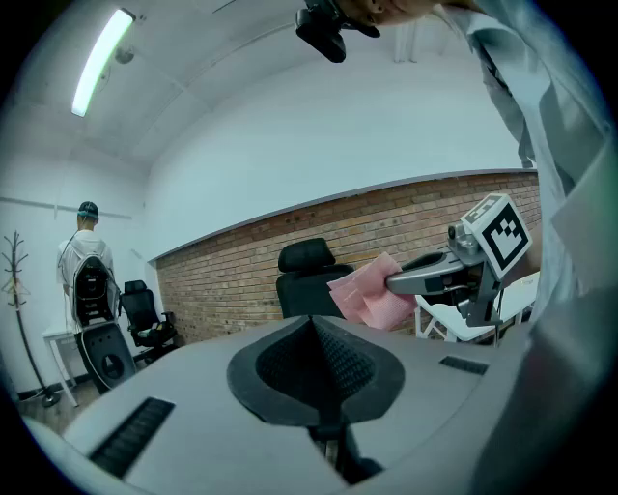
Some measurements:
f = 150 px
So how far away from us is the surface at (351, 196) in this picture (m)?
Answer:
1.012 m
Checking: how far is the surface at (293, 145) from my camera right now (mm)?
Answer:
1006 mm
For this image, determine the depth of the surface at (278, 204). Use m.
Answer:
1.014 m
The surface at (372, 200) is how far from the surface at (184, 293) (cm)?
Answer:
211.9 cm
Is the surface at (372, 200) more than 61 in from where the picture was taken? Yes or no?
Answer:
no
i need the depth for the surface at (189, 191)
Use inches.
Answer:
49.3 in
